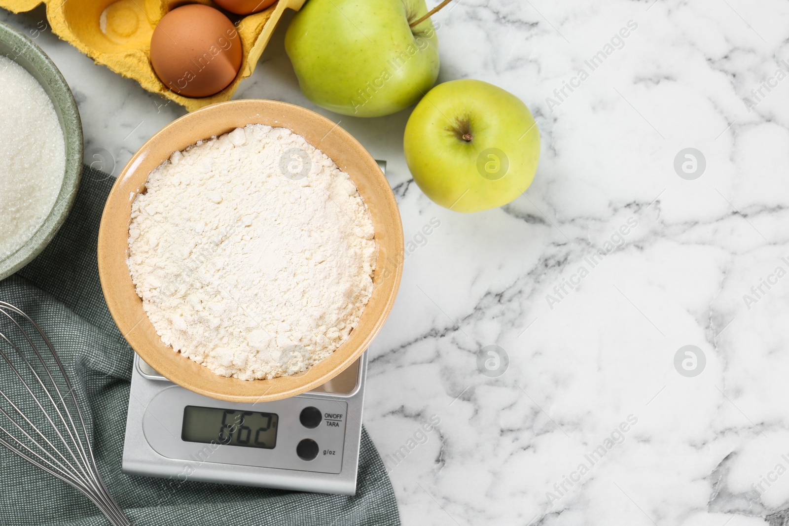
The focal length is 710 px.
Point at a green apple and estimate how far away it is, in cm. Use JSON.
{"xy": [471, 146], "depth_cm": 39.0}
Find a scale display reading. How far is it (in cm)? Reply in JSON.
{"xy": [230, 427], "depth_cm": 40.1}
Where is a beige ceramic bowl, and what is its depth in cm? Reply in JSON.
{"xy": [219, 126], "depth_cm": 36.8}
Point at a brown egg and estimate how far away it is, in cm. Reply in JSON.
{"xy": [196, 51], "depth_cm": 38.0}
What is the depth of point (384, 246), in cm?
36.8
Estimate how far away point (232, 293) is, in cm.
35.6
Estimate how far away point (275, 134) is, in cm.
36.9
